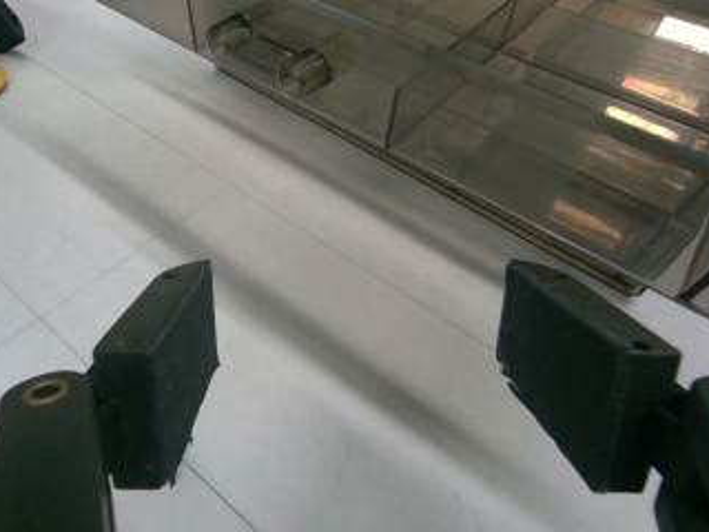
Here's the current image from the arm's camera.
Question: Estimate the distance that separates the spot at column 98, row 111 and the spot at column 461, row 193. [cm] Tell me briefly.
Answer: Roughly 18.1 centimeters in a straight line.

Question: what depth is the spot at column 98, row 111 at
[cm] Answer in a sentence.
Answer: It's roughly 23.0 centimeters from the lens.

Question: Need depth of the spot at column 355, row 178 from the camera. [cm] Answer in a sentence.
Answer: Its depth is about 22.1 centimeters.

Question: Quick one: depth of the spot at column 142, row 154? [cm] Answer in a sentence.
Answer: Its depth is about 21.4 centimeters.

Question: Can you tell how far the spot at column 523, row 94 is from the camera? [cm] Tell me briefly.
Answer: 9.7 centimeters or so.

Question: farther from camera: the spot at column 574, row 406 than the spot at column 461, row 193?
Answer: Nope.

Question: Give me the depth of the spot at column 636, row 227. [cm] Tell me briefly.
Answer: Close to 10.0 centimeters.

Question: Straight-line distance, the spot at column 636, row 227 to the spot at column 523, row 94? [cm] Answer in a sentence.
Answer: I get 3.5 centimeters.

